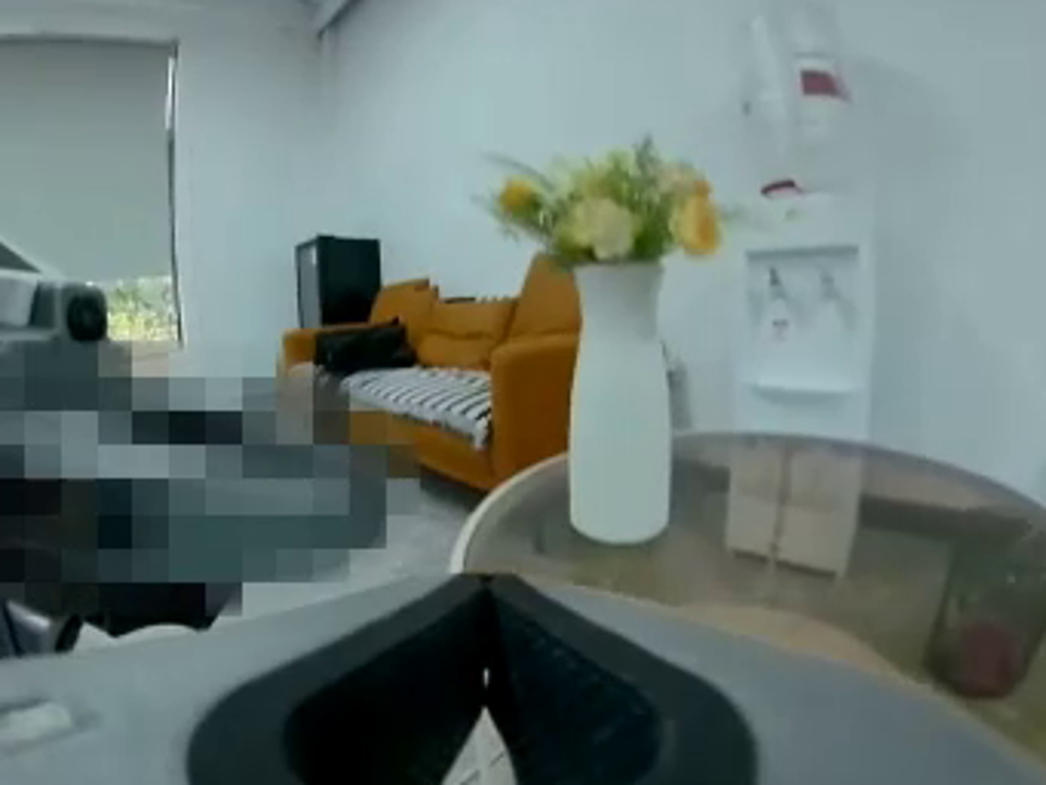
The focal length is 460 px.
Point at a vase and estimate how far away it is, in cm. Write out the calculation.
Location: (621, 397)
Edges: (572, 403), (670, 403)
Apparent span = 670 - 572 = 98 px
Real span ≈ 8.5 cm
Depth = focal length · real span / apparent span = 460 · 8.5 / 98 = 39.9 cm
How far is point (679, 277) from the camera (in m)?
1.431
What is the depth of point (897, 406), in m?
0.971
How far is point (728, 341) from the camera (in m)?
1.329
